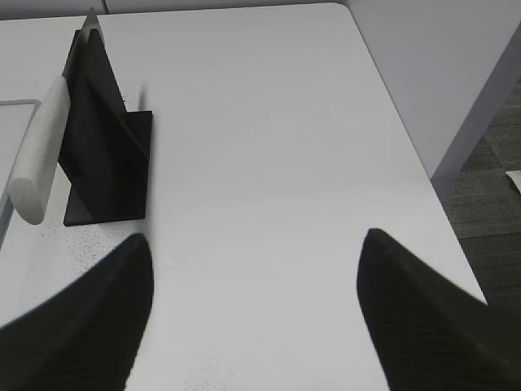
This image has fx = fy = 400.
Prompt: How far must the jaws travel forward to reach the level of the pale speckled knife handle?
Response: 15.2 centimetres.

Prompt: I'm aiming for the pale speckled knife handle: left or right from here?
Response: For the pale speckled knife handle, it's left.

